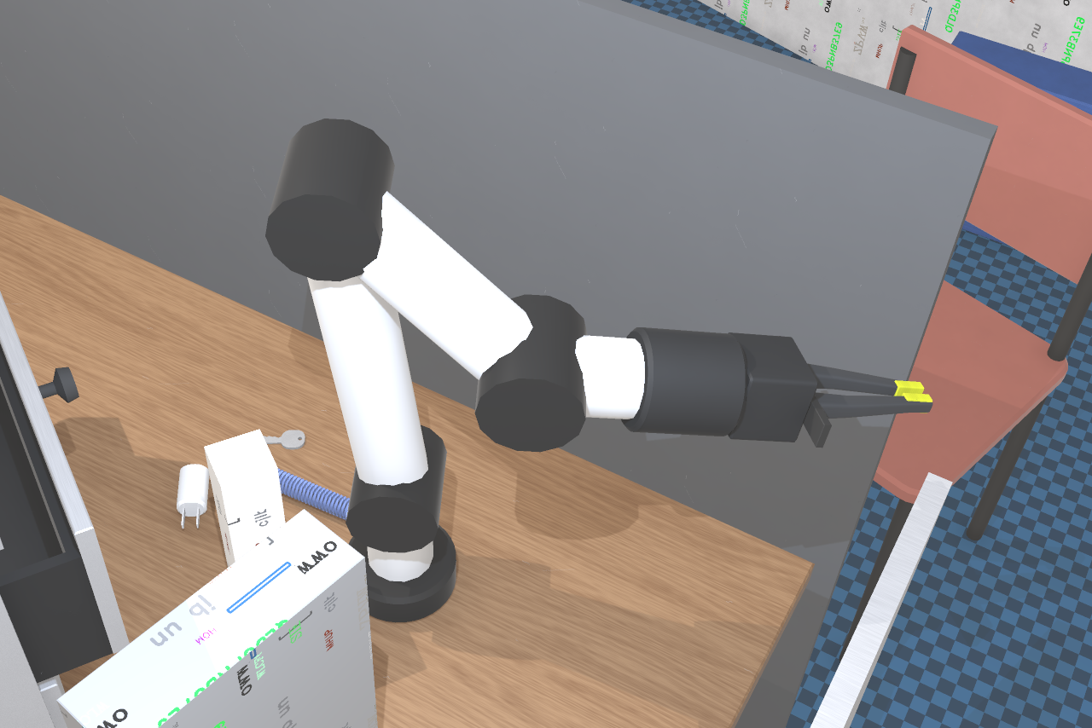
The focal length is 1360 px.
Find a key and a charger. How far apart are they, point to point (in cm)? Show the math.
Key: pixel (287, 439), depth ~ 128.2 cm
Charger: pixel (193, 492), depth ~ 120.5 cm
Gap in the image plane ~ 8.1 cm
Depth gap = 128.2 - 120.5 = 7.7 cm
Total distance = sqrt(gap in the image plane**2 + depth gap**2) = sqrt(8.1**2 + 7.7**2) = 11.2 cm
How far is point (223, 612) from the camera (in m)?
0.829
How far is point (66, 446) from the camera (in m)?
1.266
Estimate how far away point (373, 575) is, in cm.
114.1
